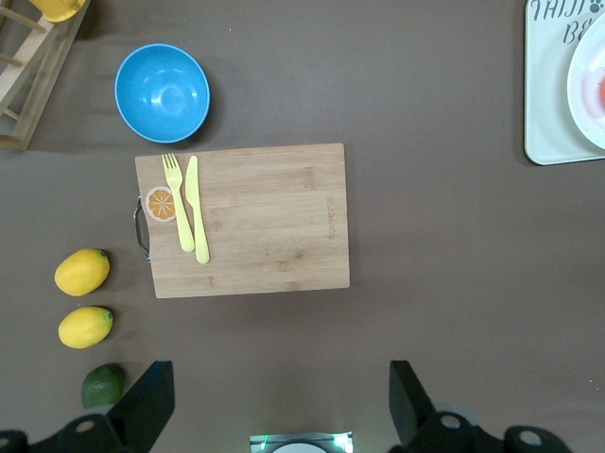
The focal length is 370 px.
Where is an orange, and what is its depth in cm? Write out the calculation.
Position in the image: (158, 200)
Edge pixels: (157, 187), (161, 221)
Apparent size = √((161 - 157)² + (221 - 187)²) = 34 px
True size ≈ 5.4 cm
Distance = focal length · true size / apparent size = 370 · 5.4 / 34 = 58.8 cm
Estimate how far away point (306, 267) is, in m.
0.608
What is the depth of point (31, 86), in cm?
54.3
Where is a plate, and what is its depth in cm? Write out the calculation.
Position in the image: (587, 66)
Edge pixels: (586, 32), (586, 137)
Apparent size = 137 - 32 = 105 px
True size ≈ 15.4 cm
Distance = focal length · true size / apparent size = 370 · 15.4 / 105 = 54.3 cm
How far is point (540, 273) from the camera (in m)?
0.623
